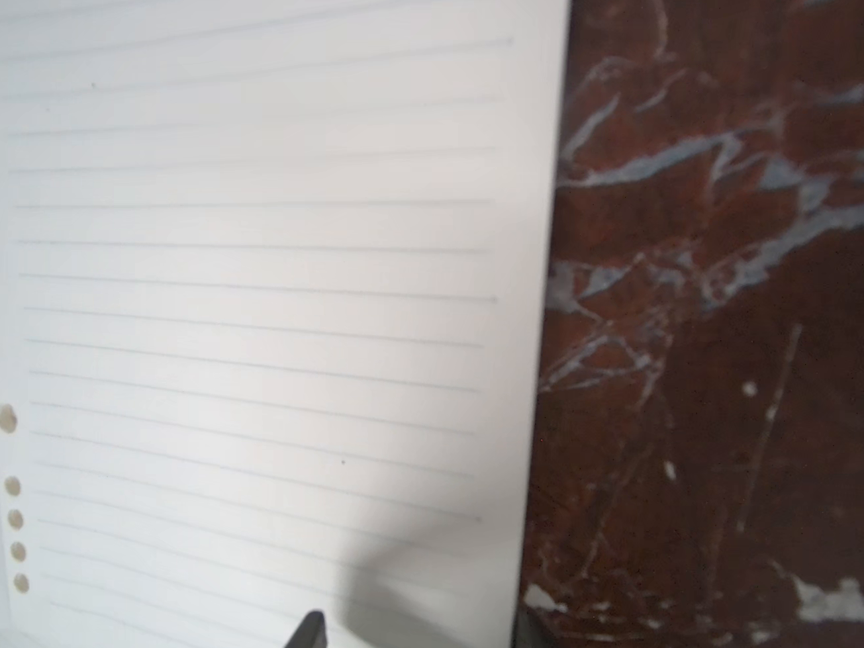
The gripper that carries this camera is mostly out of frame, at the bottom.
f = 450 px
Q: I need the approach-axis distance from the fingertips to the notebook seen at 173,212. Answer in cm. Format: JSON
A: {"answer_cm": 4.0}
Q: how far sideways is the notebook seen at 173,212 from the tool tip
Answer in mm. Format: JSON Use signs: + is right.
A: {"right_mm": -55}
